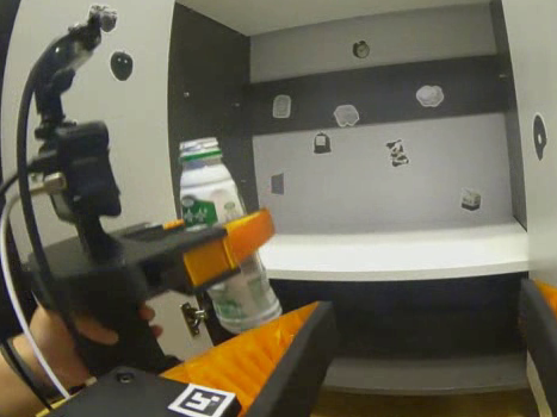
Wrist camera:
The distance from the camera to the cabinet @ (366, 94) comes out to 27 inches.
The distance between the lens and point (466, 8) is 22 inches.
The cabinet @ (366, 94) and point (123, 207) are 19 inches apart.
